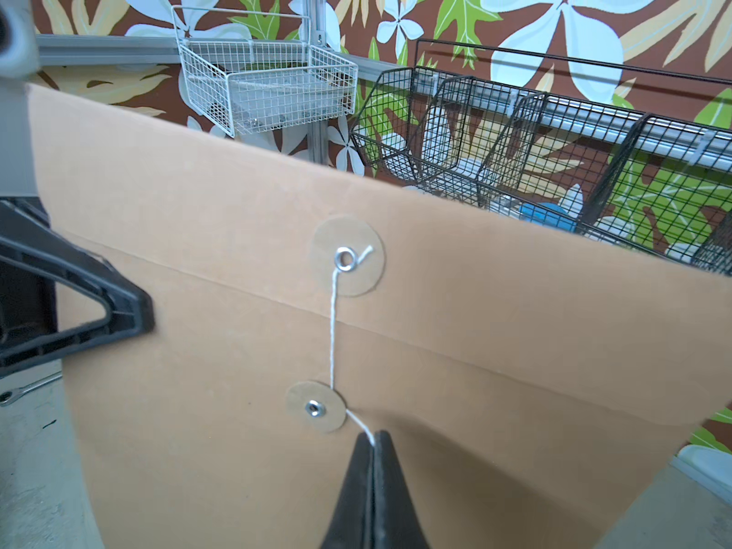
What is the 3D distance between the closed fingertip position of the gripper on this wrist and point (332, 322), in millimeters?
39

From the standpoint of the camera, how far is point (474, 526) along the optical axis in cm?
10.5

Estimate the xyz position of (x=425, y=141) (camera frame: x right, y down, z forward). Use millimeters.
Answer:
(111, -231, 570)

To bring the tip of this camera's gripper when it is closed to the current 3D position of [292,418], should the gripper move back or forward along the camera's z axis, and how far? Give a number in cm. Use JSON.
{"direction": "forward", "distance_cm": 2.1}

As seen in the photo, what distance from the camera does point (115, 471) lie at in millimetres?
161

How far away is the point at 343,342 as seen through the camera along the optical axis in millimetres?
97

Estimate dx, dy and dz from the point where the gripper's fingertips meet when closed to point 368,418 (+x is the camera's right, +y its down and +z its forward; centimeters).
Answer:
(-0.1, -0.5, 0.8)

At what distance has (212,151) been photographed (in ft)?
0.315

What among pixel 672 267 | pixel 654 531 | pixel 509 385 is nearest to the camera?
pixel 672 267

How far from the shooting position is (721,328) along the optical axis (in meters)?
0.064

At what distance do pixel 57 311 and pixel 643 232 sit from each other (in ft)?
1.880

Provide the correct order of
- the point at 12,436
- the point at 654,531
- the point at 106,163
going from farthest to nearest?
the point at 12,436
the point at 654,531
the point at 106,163

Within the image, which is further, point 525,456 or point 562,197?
point 562,197

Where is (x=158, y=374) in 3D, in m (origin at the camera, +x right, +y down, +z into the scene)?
(-0.087, 0.039, 0.131)

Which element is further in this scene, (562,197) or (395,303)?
(562,197)

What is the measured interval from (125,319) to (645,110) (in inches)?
20.29

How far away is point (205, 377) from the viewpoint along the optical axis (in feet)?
0.411

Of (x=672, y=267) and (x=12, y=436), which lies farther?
(x=12, y=436)

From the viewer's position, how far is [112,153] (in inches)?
4.13

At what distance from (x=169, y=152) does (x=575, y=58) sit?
1.468 feet

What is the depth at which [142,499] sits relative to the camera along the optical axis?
16.3 centimetres

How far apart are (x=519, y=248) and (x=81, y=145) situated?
14.3cm

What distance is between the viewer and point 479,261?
8.1cm

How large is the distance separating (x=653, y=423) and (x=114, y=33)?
68.6 cm

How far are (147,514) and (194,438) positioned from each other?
0.070 m

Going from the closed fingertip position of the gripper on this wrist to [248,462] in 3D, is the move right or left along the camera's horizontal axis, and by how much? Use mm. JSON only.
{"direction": "left", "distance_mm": 53}

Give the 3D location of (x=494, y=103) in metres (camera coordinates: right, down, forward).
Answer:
(0.189, -0.233, 0.447)
